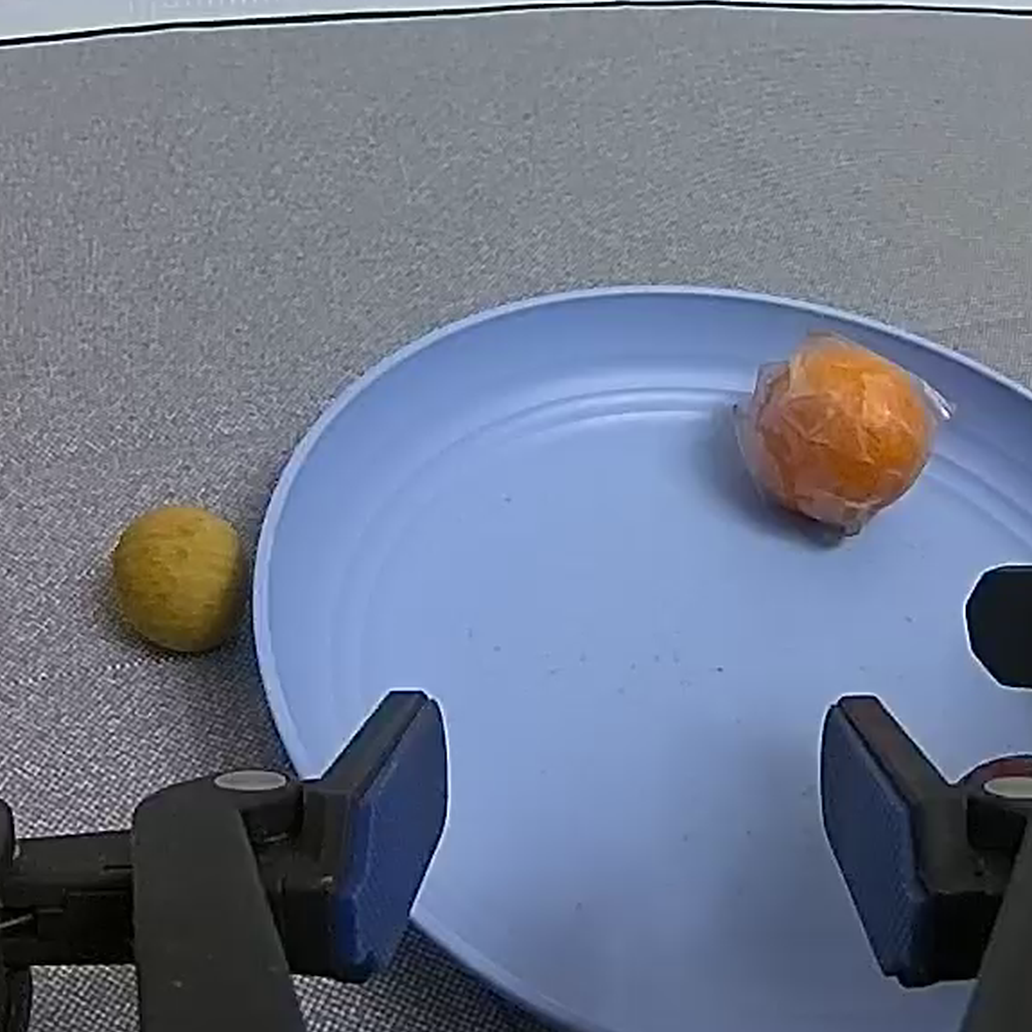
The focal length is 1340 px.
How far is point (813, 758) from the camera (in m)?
0.247
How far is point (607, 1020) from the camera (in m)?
0.195
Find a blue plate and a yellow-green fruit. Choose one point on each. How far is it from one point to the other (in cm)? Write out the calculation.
Blue plate: pixel (524, 526), depth ≈ 27.9 cm
Yellow-green fruit: pixel (176, 566), depth ≈ 23.3 cm
Offset in the image plane ≈ 6.0 cm
Depth offset = 27.9 - 23.3 = 4.6 cm
Straight-line distance = sqrt(offset in the image plane^2 + depth offset^2) = sqrt(6.0^2 + 4.6^2) = 7.6 cm
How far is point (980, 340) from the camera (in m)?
0.380
